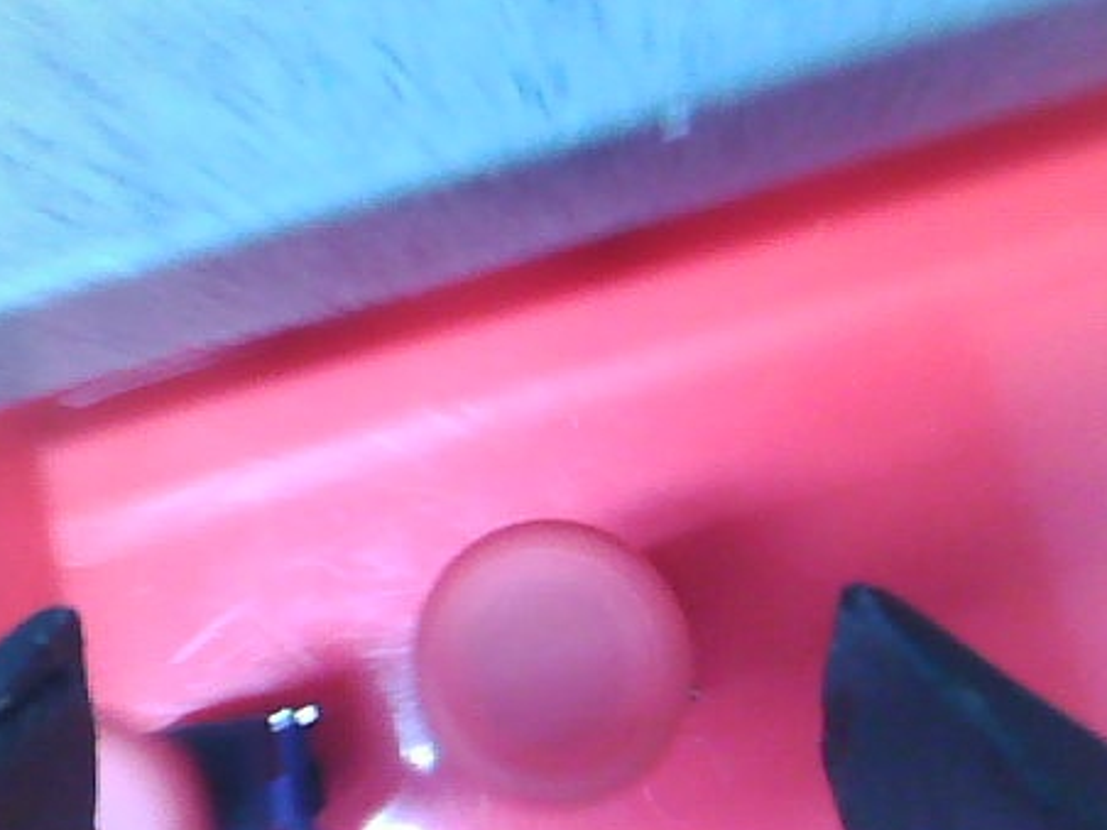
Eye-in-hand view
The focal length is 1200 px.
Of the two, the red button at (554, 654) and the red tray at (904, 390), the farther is the red tray.
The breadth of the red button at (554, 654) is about 3.8 centimetres.
